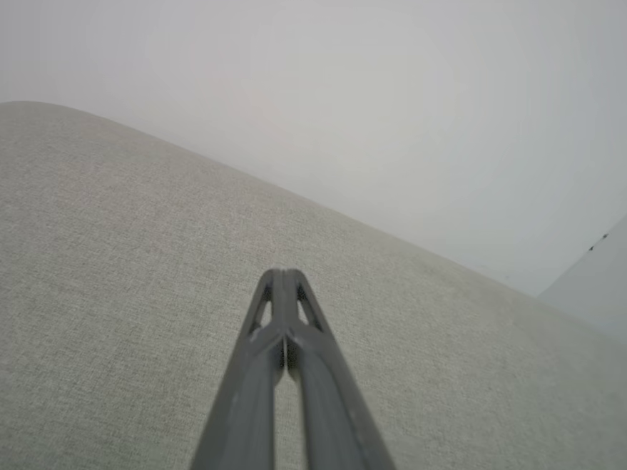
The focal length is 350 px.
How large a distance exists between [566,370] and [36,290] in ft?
1.661

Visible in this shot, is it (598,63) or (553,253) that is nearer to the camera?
(598,63)

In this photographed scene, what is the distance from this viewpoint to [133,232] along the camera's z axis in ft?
0.908

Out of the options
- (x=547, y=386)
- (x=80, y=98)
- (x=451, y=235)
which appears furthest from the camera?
(x=451, y=235)

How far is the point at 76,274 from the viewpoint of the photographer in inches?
8.84

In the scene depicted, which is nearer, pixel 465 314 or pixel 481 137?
pixel 465 314

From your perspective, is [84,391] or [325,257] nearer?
[84,391]

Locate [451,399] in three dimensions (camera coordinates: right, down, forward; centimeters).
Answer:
(10.7, 12.8, 28.7)

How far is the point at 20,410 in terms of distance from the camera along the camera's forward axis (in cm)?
15.6

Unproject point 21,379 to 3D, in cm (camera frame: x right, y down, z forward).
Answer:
(-14.6, 7.3, 16.6)

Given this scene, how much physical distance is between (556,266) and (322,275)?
2.316 feet

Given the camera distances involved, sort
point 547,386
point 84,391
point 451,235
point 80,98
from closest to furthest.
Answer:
point 84,391
point 547,386
point 80,98
point 451,235

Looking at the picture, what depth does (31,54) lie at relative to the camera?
53.0 cm

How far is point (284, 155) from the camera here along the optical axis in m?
0.644

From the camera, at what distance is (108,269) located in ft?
0.780

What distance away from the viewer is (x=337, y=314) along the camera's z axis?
0.995ft

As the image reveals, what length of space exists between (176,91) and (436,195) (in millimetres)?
511

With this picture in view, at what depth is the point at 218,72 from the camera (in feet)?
1.845

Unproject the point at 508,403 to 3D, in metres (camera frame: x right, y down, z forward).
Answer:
(0.165, 0.142, 0.313)

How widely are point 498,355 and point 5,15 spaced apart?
0.822 metres

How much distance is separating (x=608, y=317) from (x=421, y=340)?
0.857 m

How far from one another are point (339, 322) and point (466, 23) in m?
0.503

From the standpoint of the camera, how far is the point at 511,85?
0.593 m
